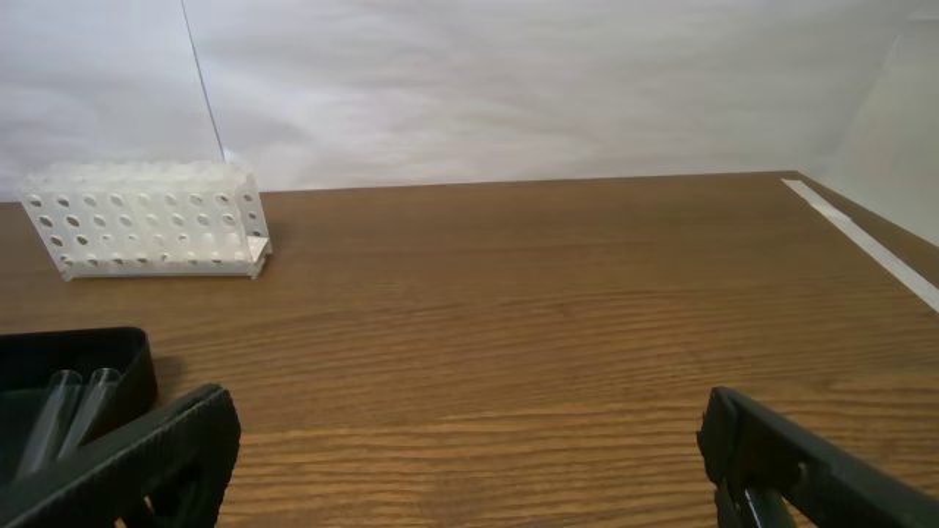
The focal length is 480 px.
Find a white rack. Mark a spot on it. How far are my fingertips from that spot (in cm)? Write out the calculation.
Where the fingertips would meet: at (472, 411), depth ≈ 9.8 cm
White rack: at (132, 219), depth ≈ 41.2 cm
Forward = object depth − fingertip depth = 41.2 − 9.8 = 31.4 cm
Right of the fingertips ≈ -29.3 cm
Down from the fingertips ≈ -7.2 cm
Distance = √(forward² + right² + down²) = √(31.4² + (-29.3)² + (-7.2)²) = 43.5 cm
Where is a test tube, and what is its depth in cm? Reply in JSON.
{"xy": [63, 390], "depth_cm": 31.7}
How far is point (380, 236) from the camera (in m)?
0.51
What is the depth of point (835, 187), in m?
0.68
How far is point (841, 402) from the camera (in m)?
0.33
